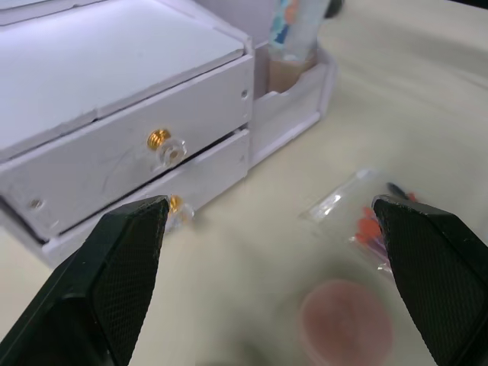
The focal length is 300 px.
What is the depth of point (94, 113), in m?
0.147
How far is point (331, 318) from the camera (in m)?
0.191
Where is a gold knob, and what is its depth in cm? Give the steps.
Position in the image: (158, 136)
Edges: (148, 146), (166, 129)
Span in the image = sqrt((166 - 148)**2 + (146 - 129)**2) = 25 px
Physical span ~ 1.5 cm
Depth = focal length * physical span / span in the image = 300 * 1.5 / 25 = 18.0 cm
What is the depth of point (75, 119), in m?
0.142
